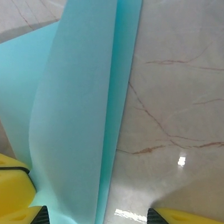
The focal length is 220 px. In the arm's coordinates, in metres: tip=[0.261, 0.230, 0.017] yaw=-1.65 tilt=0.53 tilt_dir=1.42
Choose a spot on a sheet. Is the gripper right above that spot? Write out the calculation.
Sheet: at (77, 111)
Where the gripper would land: (110, 203)
Gap right in the image ≈ -0.011 m
Gap up in the image ≈ 0.043 m
Image right, in the arm's axes = (cos(yaw), sin(yaw)) = (cos(-1.65), sin(-1.65)) = (-0.079, -0.997)
Image up, in the arm's axes = (-sin(yaw), cos(yaw)) = (0.997, -0.079)
Move = gap right × image right + gap up × image up = -0.011 × (-0.079, -0.997) + 0.043 × (0.997, -0.079) = (0.044, 0.008) m
New position = tip + move = (0.261, 0.230) + (0.044, 0.008) = (0.305, 0.238) m
Distance to move = √(0.044² + 0.008²) = 0.045 m
Lined up (within 0.02 m)? 0.045 ≥ 0.02, so no
